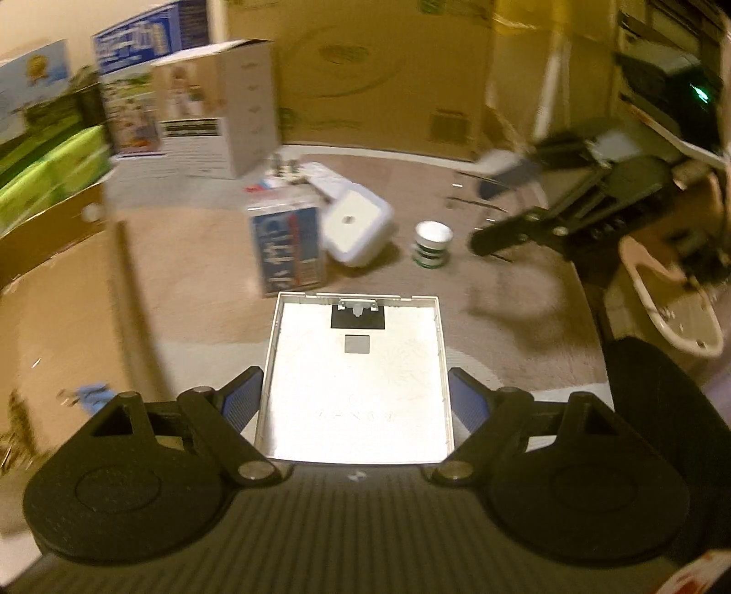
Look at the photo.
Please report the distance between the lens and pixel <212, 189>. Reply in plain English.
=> I'd say 411 mm.
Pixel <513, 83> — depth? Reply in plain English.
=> 772 mm, roughly.
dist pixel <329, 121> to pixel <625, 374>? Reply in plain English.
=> ~502 mm
